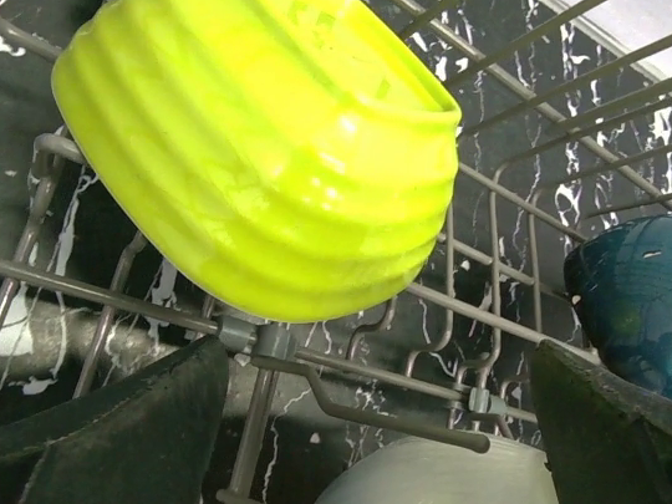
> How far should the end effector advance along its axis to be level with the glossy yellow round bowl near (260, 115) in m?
0.013 m from the fingertips.
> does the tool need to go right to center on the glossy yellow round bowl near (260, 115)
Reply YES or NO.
NO
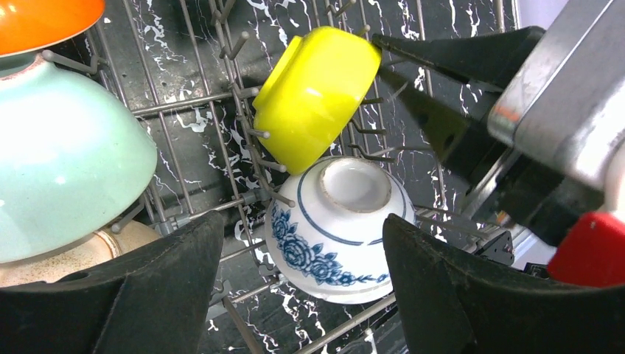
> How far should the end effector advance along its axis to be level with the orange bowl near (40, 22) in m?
0.059 m from the fingertips.
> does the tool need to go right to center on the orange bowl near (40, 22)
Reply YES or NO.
NO
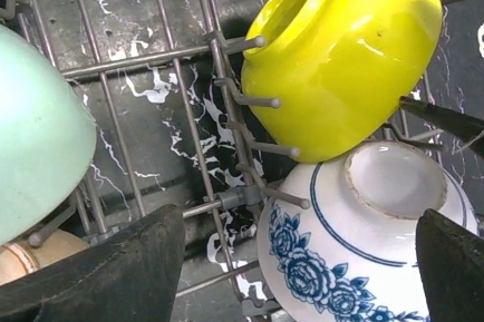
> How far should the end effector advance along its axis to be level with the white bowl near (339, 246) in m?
0.022 m from the fingertips.
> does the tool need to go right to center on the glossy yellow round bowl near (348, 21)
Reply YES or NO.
YES
